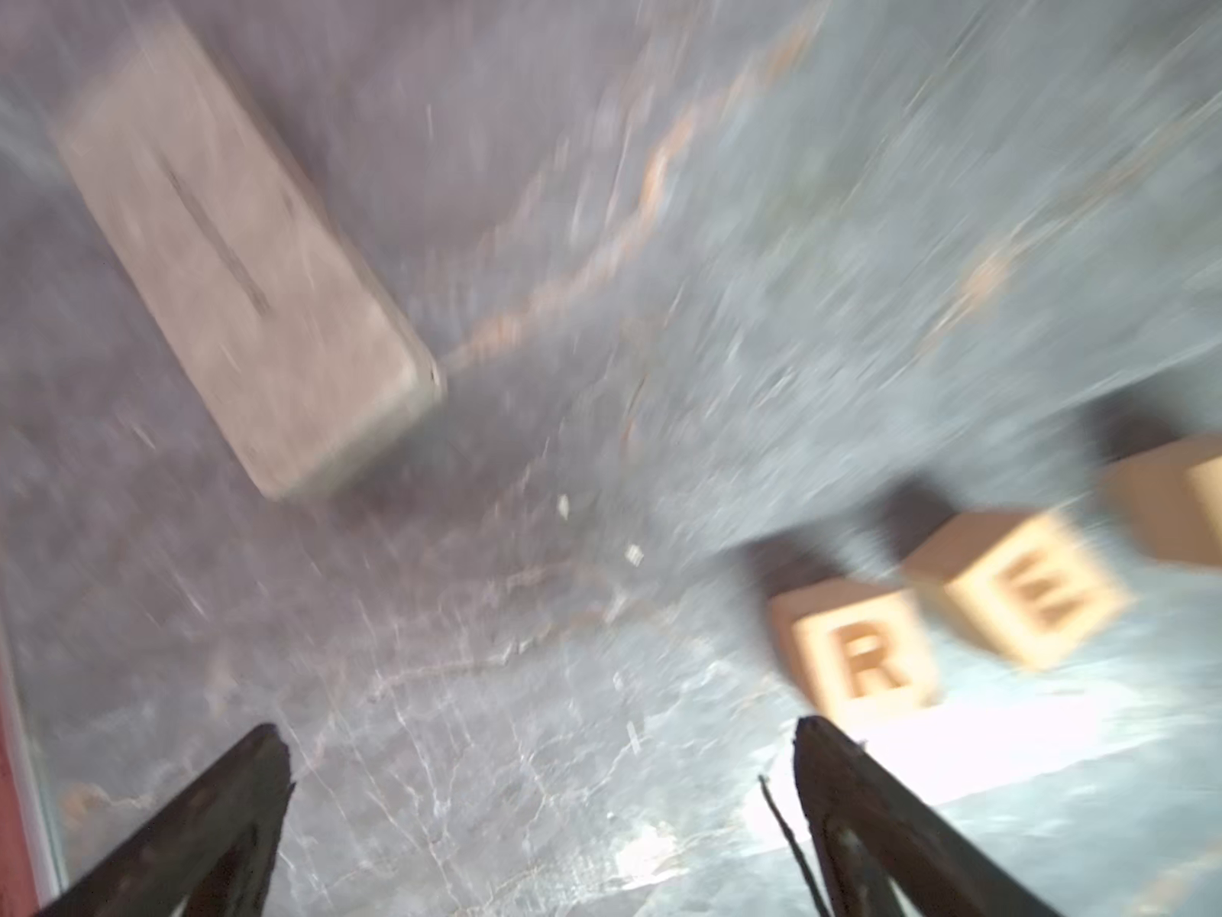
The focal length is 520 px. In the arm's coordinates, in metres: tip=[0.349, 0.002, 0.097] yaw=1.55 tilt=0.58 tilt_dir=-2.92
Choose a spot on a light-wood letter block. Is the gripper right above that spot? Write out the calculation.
Light-wood letter block: at (1022, 590)
Going straight down, the gripper lands at: (580, 633)
Gap right in the picture ≈ 0.121 m
Gap up in the picture ≈ 0.021 m
Picture right, in the arm's axes = (cos(yaw), sin(yaw)) = (cos(1.55), sin(1.55)) = (0.021, 1.000)
Picture up, in the arm's axes = (-sin(yaw), cos(yaw)) = (-1.000, 0.021)
Move = gap right · picture right + gap up · picture up = 0.121 · (0.021, 1.000) + 0.021 · (-1.000, 0.021) = (-0.018, 0.121) m
New position = tip + move = (0.349, 0.002) + (-0.018, 0.121) = (0.331, 0.123) m
Length of the move = √((-0.018)² + 0.121²) = 0.122 m
Lined up (within 0.02 m)? 0.122 ≥ 0.02, so no
